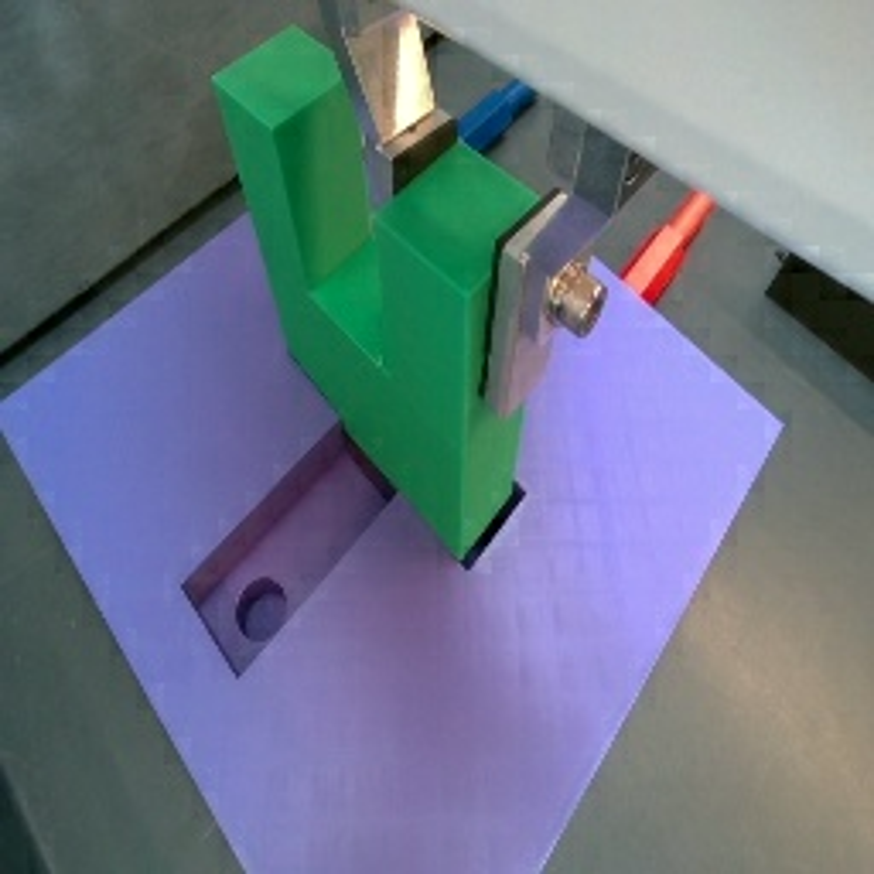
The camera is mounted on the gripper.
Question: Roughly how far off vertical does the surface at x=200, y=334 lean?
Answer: 89 degrees

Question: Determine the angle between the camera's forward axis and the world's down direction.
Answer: 31 degrees

